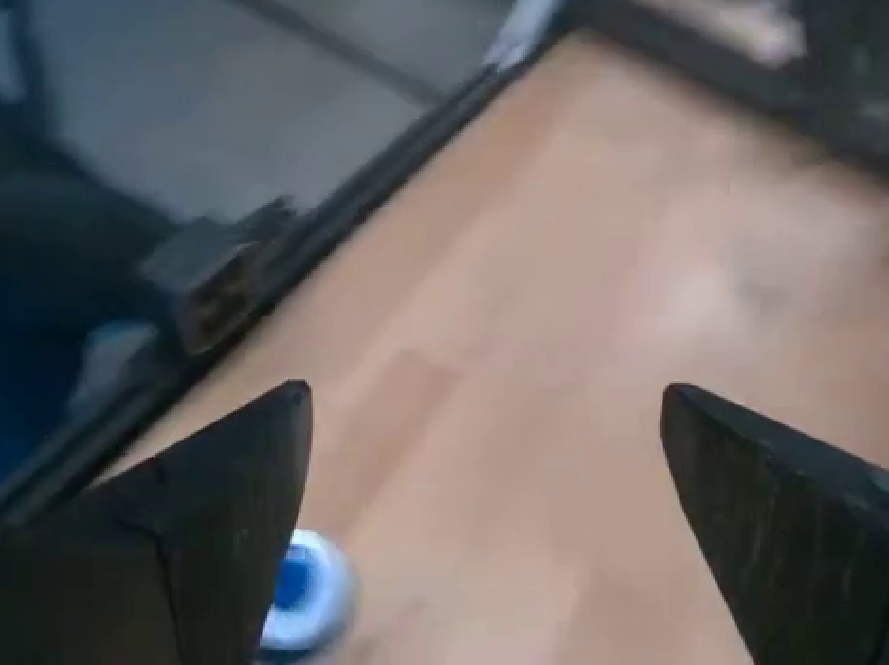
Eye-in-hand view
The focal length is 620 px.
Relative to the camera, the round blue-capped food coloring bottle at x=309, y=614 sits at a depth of fifteen centimetres.
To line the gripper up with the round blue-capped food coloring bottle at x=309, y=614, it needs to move four centimetres to the left.
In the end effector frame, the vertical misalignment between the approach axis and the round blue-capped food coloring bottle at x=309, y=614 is six centimetres down.
